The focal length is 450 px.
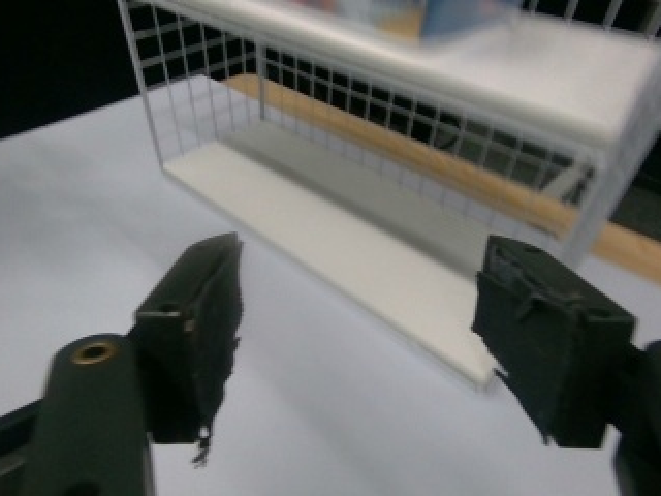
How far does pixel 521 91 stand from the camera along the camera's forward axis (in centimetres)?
21.5

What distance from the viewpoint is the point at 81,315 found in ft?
1.153

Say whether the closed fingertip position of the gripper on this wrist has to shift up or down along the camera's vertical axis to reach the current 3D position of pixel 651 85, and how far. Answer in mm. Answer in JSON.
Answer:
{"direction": "up", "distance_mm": 75}

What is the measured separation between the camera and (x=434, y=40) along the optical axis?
9.91 inches

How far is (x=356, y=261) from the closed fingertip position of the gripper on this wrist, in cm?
27.9

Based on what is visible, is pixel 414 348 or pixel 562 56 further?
pixel 414 348

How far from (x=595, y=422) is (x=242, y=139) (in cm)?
50.9

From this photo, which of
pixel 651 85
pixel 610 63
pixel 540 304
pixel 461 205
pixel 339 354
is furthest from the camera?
pixel 461 205

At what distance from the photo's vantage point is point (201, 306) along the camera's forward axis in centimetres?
7.2

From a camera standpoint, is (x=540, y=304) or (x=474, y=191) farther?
(x=474, y=191)

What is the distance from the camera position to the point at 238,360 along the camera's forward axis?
0.328m

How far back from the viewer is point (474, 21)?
27.0cm

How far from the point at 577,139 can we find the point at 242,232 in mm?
305

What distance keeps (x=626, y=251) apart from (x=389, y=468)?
342mm

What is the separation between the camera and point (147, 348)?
0.226 feet

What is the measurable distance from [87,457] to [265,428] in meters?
0.263

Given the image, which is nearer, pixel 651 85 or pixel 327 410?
pixel 651 85

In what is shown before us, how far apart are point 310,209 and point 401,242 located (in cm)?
9.5

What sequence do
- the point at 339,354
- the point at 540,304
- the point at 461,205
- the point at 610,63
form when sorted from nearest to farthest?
the point at 540,304, the point at 610,63, the point at 339,354, the point at 461,205

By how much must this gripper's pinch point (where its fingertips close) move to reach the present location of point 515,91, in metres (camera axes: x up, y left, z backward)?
(0.080, -0.083, -0.102)

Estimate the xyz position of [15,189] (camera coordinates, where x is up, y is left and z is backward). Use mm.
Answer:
(63, 340, -470)

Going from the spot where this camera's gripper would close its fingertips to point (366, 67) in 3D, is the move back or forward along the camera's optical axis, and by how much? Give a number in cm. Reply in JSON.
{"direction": "forward", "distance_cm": 13.7}

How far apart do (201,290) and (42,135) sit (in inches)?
23.99

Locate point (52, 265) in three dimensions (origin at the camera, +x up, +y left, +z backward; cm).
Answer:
(-1.6, 24.7, -39.0)

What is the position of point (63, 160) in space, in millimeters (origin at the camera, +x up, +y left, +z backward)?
(103, 314, -514)

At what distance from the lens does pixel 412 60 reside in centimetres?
23.6

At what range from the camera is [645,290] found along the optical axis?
401 millimetres
